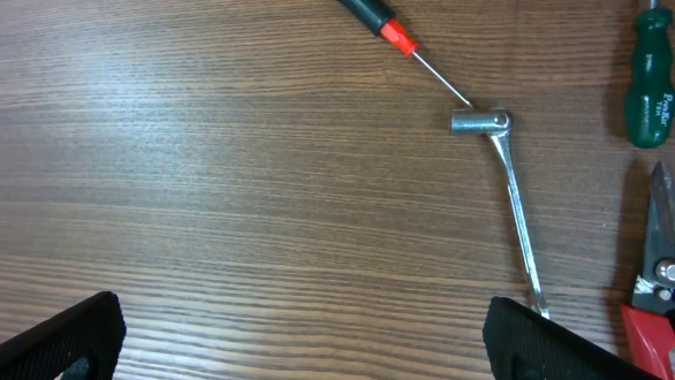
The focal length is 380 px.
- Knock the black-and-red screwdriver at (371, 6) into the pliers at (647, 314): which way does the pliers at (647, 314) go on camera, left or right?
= right
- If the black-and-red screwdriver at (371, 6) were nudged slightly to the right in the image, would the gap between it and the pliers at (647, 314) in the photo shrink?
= yes
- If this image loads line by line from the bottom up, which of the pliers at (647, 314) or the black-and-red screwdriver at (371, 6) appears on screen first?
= the pliers
